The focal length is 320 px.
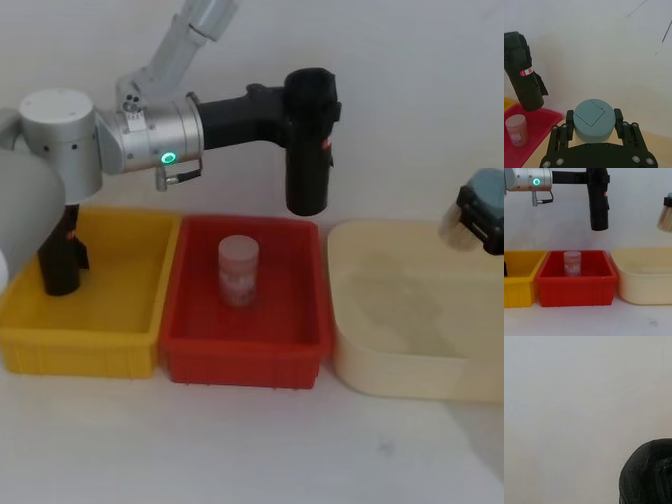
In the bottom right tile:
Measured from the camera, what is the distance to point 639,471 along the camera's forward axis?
13.5 centimetres

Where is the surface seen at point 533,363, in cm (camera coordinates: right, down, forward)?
(-4.2, -4.5, 28.1)

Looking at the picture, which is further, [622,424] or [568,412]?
[622,424]

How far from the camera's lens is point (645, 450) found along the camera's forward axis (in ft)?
0.456

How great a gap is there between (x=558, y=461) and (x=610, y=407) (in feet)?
0.310

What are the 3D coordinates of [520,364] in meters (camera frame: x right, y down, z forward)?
(-0.051, -0.043, 0.271)

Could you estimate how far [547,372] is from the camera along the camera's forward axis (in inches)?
11.54

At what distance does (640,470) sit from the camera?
135 millimetres

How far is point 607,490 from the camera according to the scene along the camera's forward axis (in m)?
0.376

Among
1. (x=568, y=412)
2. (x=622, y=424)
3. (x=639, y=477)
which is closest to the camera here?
(x=639, y=477)

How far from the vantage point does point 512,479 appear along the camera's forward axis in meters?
0.272

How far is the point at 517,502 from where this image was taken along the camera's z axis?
277 millimetres

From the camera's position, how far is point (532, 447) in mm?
287

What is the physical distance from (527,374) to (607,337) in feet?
0.371

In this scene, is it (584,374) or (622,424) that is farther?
(622,424)

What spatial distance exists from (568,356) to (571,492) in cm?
13.2

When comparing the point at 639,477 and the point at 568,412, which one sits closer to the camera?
the point at 639,477

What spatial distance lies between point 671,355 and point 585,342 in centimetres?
18.9

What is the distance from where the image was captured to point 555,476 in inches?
12.15

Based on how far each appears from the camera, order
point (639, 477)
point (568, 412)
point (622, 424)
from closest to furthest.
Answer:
point (639, 477) < point (568, 412) < point (622, 424)

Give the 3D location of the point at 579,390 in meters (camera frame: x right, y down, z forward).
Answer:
(-0.007, -0.028, 0.327)

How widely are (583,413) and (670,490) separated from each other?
0.699ft

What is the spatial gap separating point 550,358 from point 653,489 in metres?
0.194
